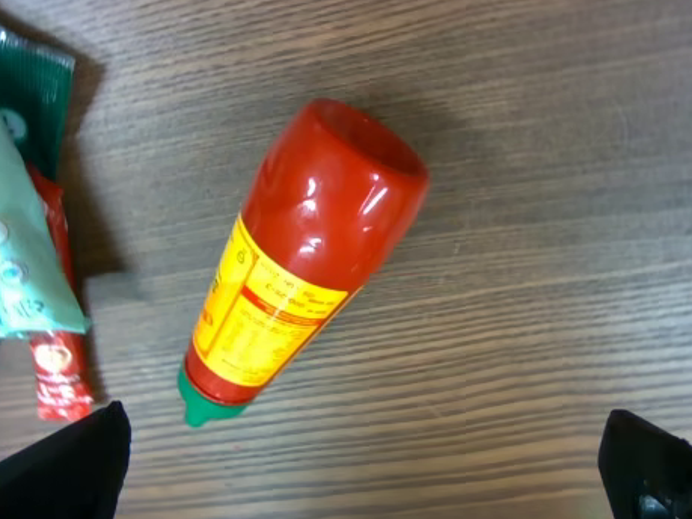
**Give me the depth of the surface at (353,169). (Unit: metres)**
0.159 meters, roughly.

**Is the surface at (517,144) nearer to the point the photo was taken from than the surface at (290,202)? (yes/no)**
No.

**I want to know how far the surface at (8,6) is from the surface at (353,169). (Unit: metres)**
Around 0.168 meters.

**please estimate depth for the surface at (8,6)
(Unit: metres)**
Somewhere near 0.206 meters.

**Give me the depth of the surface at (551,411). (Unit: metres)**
The camera is 0.265 meters from the surface at (551,411).

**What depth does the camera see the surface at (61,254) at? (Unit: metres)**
The camera is 0.233 meters from the surface at (61,254).

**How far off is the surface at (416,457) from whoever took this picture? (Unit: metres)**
Somewhere near 0.287 meters.

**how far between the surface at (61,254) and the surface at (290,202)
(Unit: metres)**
I'd say 0.133 meters.

